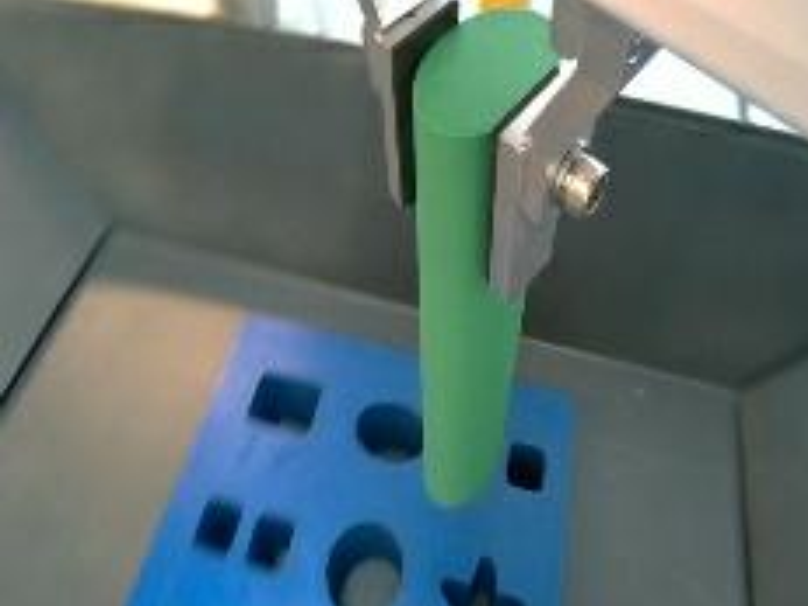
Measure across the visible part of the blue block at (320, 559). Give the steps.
Real size ~ 23.1 cm
Edge pixels: (153, 548), (561, 576)
Size in the image = sqrt((561 - 153)**2 + (576 - 548)**2) = 409 px
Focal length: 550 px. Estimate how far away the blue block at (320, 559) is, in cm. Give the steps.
Depth = focal length * real size / size in the image = 550 * 23.1 / 409 = 31.1 cm
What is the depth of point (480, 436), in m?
0.201
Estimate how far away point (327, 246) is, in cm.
43.8
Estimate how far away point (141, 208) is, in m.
0.463
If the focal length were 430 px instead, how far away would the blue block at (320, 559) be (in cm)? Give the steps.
Depth = focal length * real size / size in the image = 430 * 23.1 / 409 = 24.3 cm
